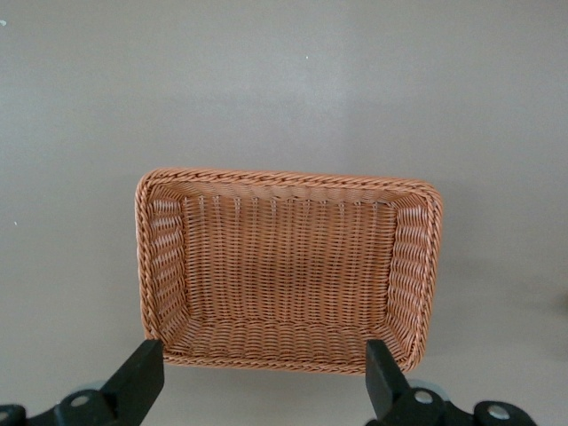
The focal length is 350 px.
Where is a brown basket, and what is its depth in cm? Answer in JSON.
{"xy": [272, 270], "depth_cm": 45.9}
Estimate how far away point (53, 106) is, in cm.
42.5
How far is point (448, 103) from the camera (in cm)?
41.6
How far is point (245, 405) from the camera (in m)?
0.508
